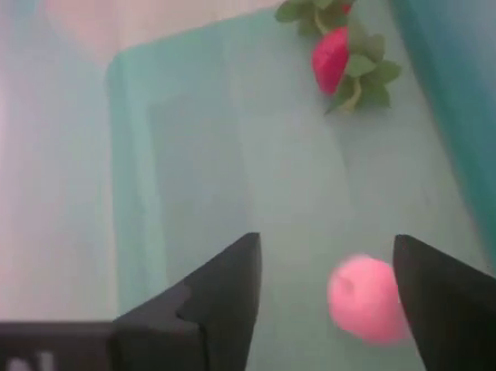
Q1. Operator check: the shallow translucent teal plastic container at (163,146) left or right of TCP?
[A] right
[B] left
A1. B

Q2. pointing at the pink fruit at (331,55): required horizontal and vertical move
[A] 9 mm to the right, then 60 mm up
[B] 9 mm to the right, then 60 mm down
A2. A

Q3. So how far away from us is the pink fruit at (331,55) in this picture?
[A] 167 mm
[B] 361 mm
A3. A

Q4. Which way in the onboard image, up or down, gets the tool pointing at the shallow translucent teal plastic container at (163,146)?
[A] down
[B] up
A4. B

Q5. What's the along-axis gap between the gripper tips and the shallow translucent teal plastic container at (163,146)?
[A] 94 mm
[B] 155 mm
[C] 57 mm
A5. A

